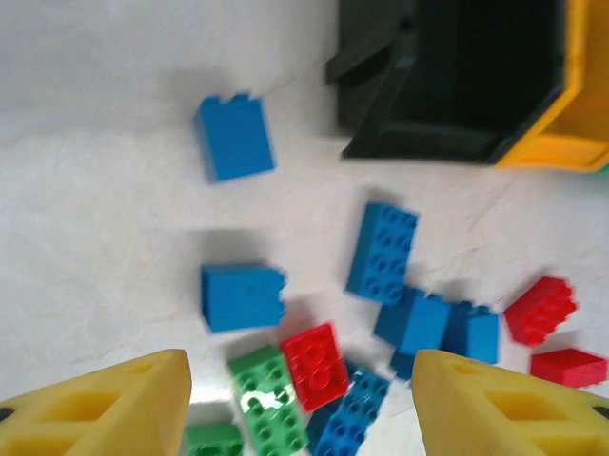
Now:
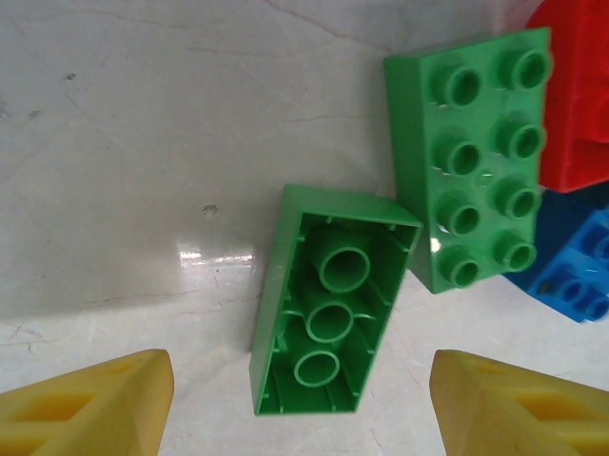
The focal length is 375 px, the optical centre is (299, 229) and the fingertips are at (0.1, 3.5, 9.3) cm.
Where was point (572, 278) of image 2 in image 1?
[329, 448]
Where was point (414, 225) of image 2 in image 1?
[240, 441]
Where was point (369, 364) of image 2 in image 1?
out of view
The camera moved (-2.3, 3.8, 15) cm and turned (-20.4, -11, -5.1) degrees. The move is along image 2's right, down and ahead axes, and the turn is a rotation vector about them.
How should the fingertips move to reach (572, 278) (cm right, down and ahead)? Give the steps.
Match in image 1: (329, 448)
Lens distortion: small
Corrected for the turn = (329, 448) rotated by (20.4, 11, 5.1) degrees = (383, 302)
Parallax in x = 383 - 572 = -189 px
Pixels from centre = 383 - 299 = 84 px
Depth = (focal length * move right - pixels from centre * move ahead) / parallax = (375 * (-2.3) - 84 * 15) / (-189) = (-862.5 - 1260) / (-189) = -2122.5 / (-189) = 11.2 cm
Right of the camera ~ 8.3 cm
Down from the camera ~ 1.5 cm
Offset = (right, down, depth) - fingertips = (8.3, 1.5, 11.2) - (0.1, 3.5, 9.3) = (8.2, -2.0, 1.9) cm
Between the fingers? no
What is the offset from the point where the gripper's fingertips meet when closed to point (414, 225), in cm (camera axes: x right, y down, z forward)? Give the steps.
Match in image 1: (240, 441)
Lens distortion: small
Corrected for the turn = (240, 441) rotated by (20.4, 11, 5.1) degrees = (305, 285)
Parallax in x = 305 - 414 = -109 px
Pixels from centre = 305 - 299 = 6 px
Depth = (focal length * move right - pixels from centre * move ahead) / parallax = (375 * (-2.3) - 6 * 15) / (-109) = (-862.5 - 90) / (-109) = -952.5 / (-109) = 8.7 cm
Right of the camera = (x - centre x) * depth / focal length = (414 - 299) * 8.7 / 375 = 2.7 cm
Down from the camera = (y - centre y) * depth / focal length = (225 - 229) * 8.7 / 375 = -0.1 cm
Offset = (right, down, depth) - fingertips = (2.7, -0.1, 8.7) - (0.1, 3.5, 9.3) = (2.6, -3.6, -0.6) cm
Between the fingers? no
